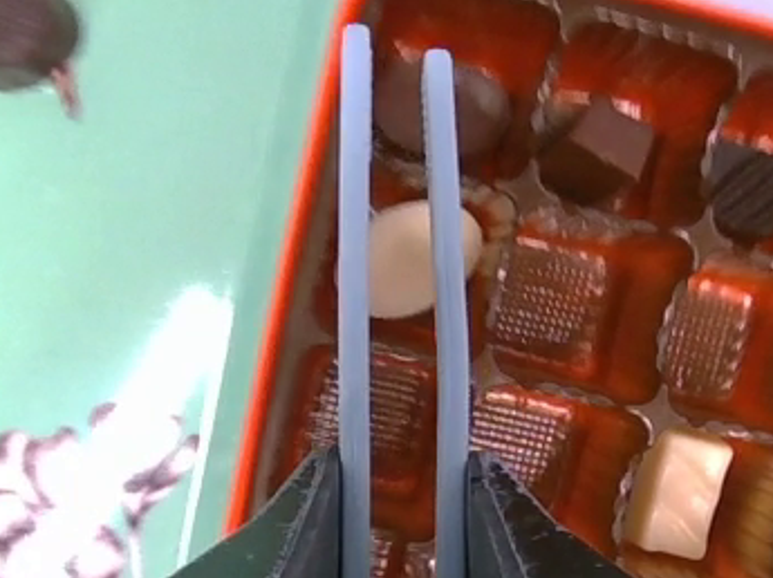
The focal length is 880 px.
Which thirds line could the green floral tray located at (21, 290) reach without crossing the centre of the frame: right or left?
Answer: left
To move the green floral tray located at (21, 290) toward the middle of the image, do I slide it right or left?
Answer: right
